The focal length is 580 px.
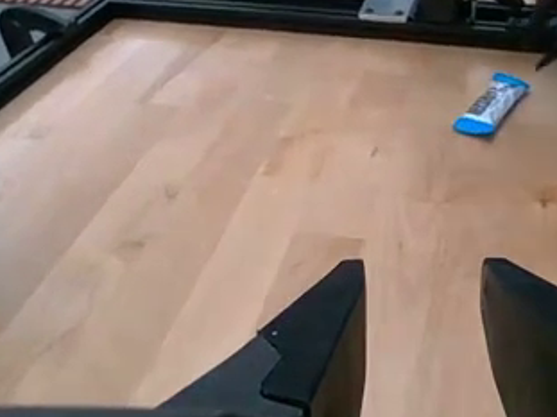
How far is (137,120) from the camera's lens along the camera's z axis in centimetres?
51.3

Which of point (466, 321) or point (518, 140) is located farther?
point (518, 140)

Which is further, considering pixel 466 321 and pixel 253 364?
pixel 466 321

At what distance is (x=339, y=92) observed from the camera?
51.7 centimetres

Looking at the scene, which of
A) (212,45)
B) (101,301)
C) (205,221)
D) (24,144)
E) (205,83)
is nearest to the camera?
(101,301)

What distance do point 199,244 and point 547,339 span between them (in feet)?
1.093

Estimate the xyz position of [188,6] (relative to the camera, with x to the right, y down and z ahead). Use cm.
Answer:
(-9.6, -22.0, 64.6)

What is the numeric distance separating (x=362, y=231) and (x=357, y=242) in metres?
0.010

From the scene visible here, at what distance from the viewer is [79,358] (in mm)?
337

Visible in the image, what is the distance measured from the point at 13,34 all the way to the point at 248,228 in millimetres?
395

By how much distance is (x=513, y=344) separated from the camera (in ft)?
0.278

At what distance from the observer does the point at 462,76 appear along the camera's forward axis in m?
0.518

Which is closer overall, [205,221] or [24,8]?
[205,221]

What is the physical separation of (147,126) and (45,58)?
165mm

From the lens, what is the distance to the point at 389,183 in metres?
0.417

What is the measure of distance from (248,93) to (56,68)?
20.4 cm

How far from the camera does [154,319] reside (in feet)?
1.152

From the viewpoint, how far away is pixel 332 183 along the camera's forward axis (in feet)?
1.391

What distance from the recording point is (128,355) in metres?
0.334

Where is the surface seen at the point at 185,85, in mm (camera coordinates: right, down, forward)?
(-84, -115, 553)

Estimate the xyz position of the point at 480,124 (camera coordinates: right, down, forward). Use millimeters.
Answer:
(161, -67, 444)

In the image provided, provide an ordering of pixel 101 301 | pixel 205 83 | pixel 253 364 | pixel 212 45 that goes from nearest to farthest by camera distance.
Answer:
pixel 253 364
pixel 101 301
pixel 205 83
pixel 212 45

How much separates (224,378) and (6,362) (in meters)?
0.316
